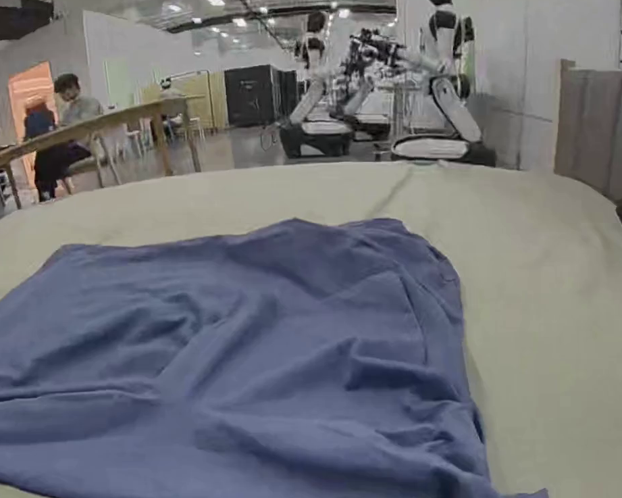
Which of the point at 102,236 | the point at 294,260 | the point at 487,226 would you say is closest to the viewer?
the point at 294,260

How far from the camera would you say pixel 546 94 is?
99.71 inches

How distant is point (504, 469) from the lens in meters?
0.186

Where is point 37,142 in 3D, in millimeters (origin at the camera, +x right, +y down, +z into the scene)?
(-1519, -708, 1816)

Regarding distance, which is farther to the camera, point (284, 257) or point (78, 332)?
point (284, 257)

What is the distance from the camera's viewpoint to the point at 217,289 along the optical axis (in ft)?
1.278

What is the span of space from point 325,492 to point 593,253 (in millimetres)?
534

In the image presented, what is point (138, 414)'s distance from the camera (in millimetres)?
225

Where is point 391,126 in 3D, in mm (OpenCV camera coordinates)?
(972, -1564, 4672)

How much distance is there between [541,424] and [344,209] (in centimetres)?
50.6

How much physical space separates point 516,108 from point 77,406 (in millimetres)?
3615

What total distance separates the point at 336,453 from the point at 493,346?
196 millimetres

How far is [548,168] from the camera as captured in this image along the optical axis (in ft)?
8.713

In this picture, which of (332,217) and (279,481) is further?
(332,217)

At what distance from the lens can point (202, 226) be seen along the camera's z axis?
0.651 metres

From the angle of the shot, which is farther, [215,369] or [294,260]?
[294,260]

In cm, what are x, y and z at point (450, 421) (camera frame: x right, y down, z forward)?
(7.9, 9.2, 18.8)

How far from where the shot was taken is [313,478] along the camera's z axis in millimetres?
170

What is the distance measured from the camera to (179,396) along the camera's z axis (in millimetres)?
238

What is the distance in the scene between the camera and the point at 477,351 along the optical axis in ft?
0.967

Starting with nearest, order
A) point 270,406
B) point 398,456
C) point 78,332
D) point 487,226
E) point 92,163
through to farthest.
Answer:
point 398,456
point 270,406
point 78,332
point 487,226
point 92,163

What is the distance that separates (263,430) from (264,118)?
8.338 metres

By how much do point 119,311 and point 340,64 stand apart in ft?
12.530
